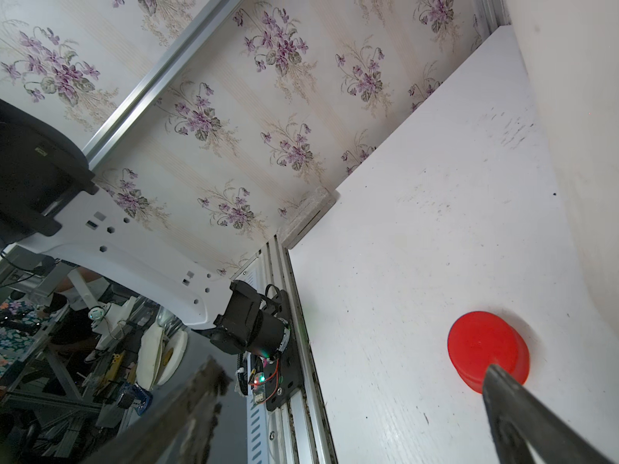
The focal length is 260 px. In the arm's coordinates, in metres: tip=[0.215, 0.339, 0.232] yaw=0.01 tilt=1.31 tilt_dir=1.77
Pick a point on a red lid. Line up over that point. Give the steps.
Red lid: at (485, 342)
Going straight down, the gripper lands at: (501, 456)
Error right in the picture: about 0.023 m (as if seen from straight overhead; perspective puts the point's pixel left of the landing spot)
Error up in the picture: about 0.076 m
Picture right, in the arm's axes = (cos(yaw), sin(yaw)) = (cos(0.01), sin(0.01)) = (1.000, 0.010)
Picture up, in the arm's axes = (-sin(yaw), cos(yaw)) = (-0.010, 1.000)
Move = error right * picture right + error up * picture up = 0.023 * (1.000, 0.010) + 0.076 * (-0.010, 1.000) = (0.022, 0.076) m
Goal = tip + move = (0.215, 0.339) + (0.022, 0.076) = (0.237, 0.415) m
Distance to move = sqrt(0.022^2 + 0.076^2) = 0.079 m
Lined up to begin with (within 0.02 m)? 0.079 >= 0.02, so no
